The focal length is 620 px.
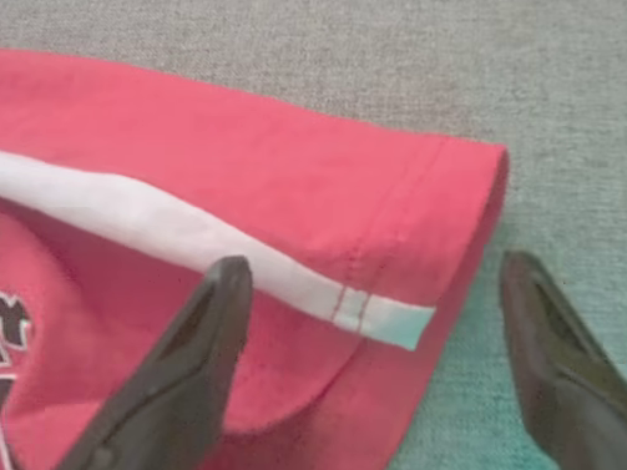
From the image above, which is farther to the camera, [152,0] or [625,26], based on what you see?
[152,0]

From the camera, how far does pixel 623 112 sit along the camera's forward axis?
142 millimetres

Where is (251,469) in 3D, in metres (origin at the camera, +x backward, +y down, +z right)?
(-0.125, 0.047, -0.012)

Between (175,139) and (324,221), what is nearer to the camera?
(324,221)

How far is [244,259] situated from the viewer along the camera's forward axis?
0.104m

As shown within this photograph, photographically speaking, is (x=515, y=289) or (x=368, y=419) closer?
(x=515, y=289)

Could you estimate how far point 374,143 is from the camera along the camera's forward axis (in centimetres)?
13.0

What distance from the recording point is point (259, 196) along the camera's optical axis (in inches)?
4.83

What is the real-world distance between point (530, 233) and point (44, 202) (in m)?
0.102

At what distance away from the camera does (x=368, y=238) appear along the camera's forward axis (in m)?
0.112

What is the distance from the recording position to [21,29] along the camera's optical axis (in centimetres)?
19.5

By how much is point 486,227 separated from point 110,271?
0.079m

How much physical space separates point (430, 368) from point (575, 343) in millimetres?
44

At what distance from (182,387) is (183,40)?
0.125 metres

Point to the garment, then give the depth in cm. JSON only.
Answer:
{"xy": [64, 136], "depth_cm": 14.7}

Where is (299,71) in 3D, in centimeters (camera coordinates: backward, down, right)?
(-16.5, -4.4, -0.4)

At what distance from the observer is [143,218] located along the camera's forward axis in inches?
4.70

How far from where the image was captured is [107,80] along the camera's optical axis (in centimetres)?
15.7
